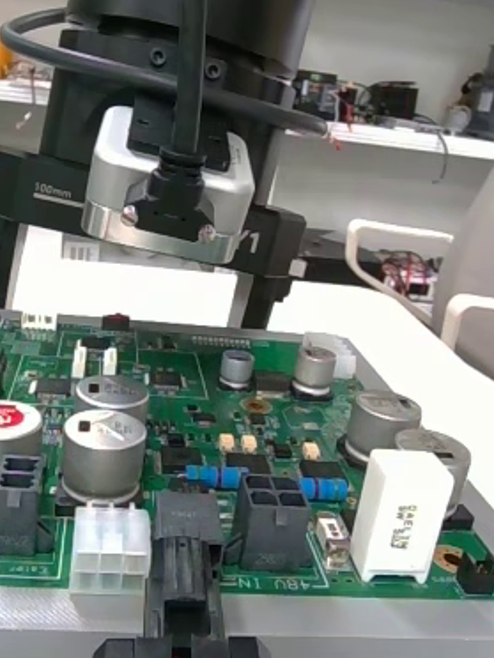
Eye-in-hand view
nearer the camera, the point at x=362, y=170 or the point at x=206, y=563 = point at x=206, y=563
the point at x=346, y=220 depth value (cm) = 294
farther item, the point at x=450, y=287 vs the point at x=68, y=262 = point at x=450, y=287
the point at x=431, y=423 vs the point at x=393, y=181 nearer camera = point at x=431, y=423
